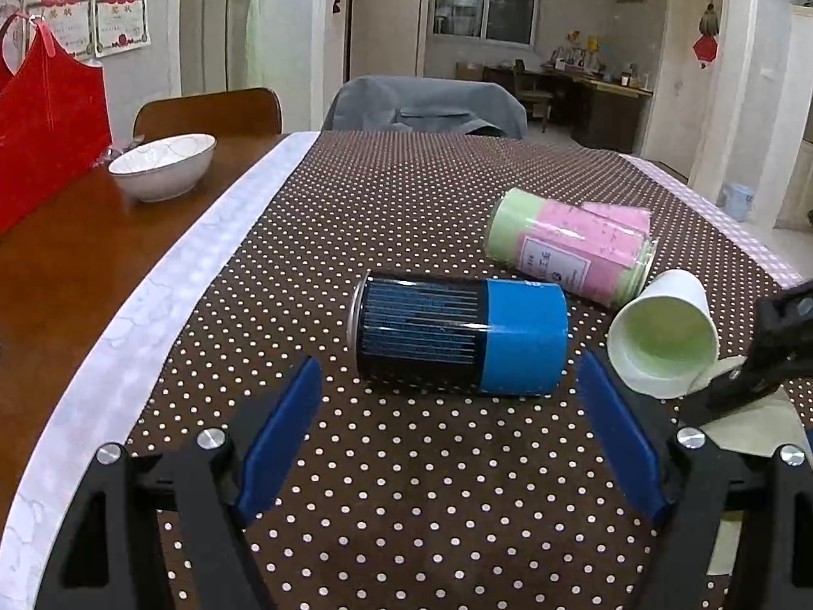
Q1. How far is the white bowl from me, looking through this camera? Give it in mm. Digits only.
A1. 373

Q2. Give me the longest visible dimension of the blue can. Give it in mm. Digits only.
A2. 112

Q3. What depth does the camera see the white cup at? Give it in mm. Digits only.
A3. 236

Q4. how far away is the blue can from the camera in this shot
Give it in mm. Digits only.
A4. 190

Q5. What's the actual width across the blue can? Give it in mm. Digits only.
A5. 61

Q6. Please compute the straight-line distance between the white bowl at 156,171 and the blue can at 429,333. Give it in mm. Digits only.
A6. 416

